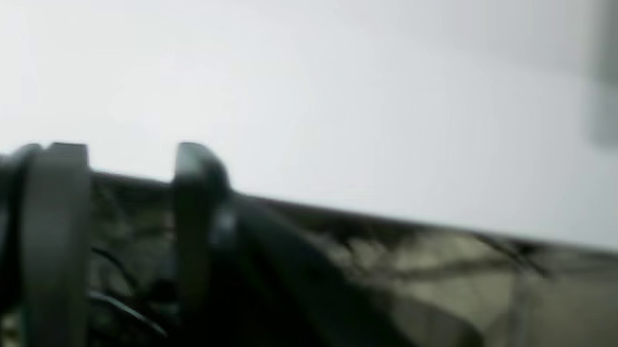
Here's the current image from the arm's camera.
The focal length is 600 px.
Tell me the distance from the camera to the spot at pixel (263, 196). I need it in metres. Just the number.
0.19
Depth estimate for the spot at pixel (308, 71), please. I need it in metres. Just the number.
0.21
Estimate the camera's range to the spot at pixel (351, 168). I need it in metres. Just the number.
0.21
